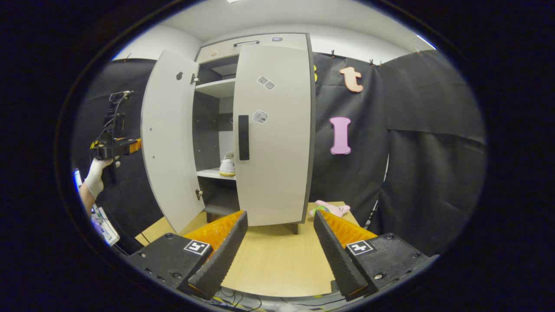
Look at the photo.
the depth at the surface at (x=322, y=107) in centimetres? Number only.
96
the surface at (x=392, y=113) or the worktop located at (x=273, y=264) nearer to camera
worktop located at (x=273, y=264)
Say the depth of the surface at (x=389, y=178). (in centimetres) Number only.
89
Along the viewing direction, how far away is the surface at (x=181, y=166) in centimetres? Number only.
46
What's the camera depth reading for the surface at (x=270, y=71) in centimetres? Number only.
39
distance from camera to the surface at (x=297, y=167) in centimetres? Number only.
50
Estimate the distance from the camera to the surface at (x=314, y=168). (in centimetres) Number only.
105
